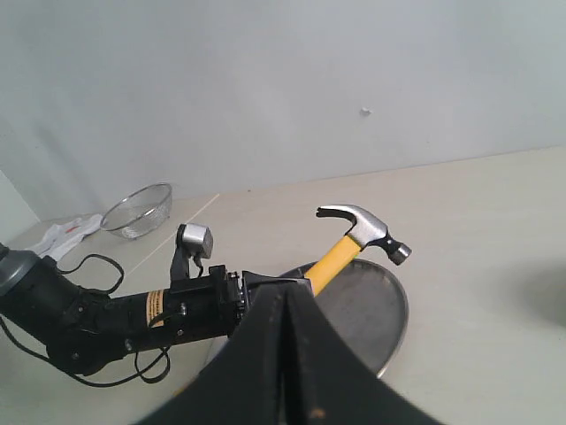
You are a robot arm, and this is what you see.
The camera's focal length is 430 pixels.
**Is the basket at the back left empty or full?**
Empty

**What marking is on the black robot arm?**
Orange stripes

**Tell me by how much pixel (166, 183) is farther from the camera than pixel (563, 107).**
Pixel (166, 183) is farther by 24.5 inches.

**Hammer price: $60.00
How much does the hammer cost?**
$60.00

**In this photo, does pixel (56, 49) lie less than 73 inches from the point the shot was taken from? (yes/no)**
yes

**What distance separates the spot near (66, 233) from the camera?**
Approximately 58.6 inches.

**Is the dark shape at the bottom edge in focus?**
No, the dark shape at the bottom edge looks blurry.

